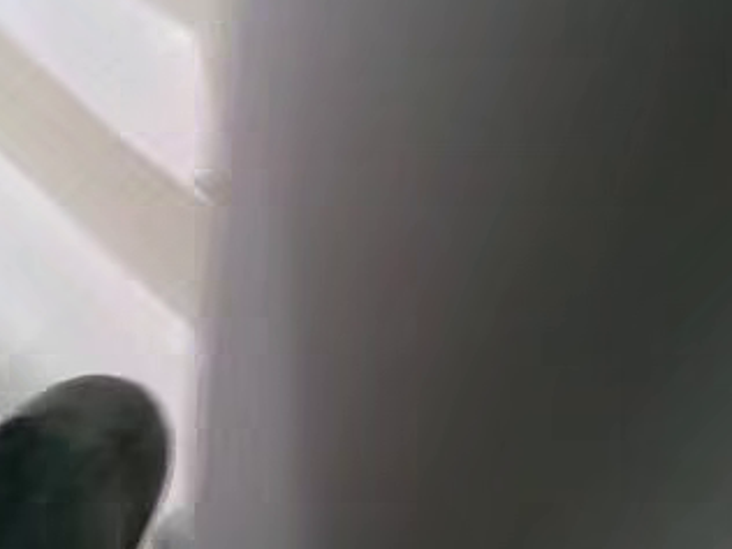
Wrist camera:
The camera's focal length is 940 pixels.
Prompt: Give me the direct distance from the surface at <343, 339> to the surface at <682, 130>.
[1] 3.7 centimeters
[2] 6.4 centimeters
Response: 1

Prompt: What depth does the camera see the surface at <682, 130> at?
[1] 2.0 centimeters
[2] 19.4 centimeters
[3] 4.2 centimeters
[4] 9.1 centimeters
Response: 4

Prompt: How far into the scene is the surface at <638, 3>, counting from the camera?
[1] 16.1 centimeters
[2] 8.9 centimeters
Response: 2

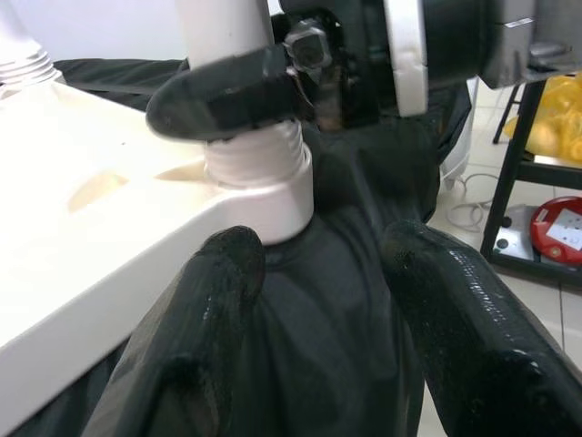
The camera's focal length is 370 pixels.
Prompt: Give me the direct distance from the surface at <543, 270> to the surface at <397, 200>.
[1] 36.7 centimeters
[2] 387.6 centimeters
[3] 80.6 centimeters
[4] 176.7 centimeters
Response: 3

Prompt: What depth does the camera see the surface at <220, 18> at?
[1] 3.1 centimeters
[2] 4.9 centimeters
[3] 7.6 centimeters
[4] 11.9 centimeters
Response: 4

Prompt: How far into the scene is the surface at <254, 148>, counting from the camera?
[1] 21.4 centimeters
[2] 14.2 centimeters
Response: 2

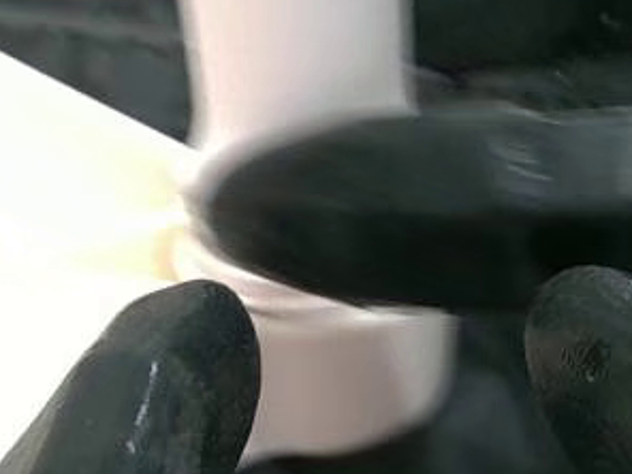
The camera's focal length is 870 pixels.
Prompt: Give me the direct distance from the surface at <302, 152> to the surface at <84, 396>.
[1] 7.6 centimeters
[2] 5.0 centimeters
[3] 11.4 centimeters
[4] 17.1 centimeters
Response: 2

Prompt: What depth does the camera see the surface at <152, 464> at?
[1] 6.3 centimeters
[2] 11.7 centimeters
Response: 1

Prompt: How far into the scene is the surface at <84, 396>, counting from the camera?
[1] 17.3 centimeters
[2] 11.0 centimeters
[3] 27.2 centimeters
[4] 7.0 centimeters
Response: 4

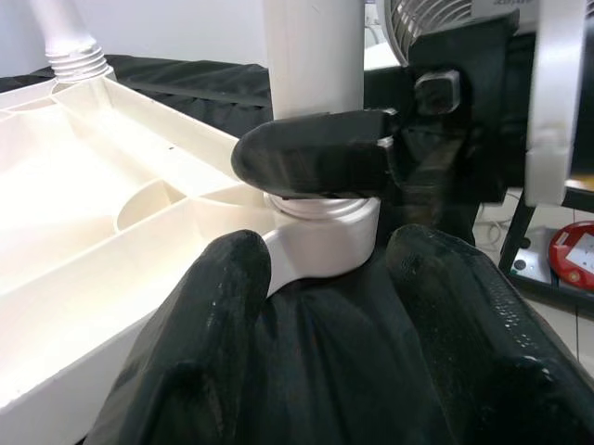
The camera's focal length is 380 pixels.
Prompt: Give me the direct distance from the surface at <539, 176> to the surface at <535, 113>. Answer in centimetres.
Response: 1.6 centimeters

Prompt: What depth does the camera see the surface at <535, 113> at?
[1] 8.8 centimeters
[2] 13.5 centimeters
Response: 1

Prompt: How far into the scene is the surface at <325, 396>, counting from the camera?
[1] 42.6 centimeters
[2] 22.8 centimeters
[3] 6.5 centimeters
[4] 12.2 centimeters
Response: 4

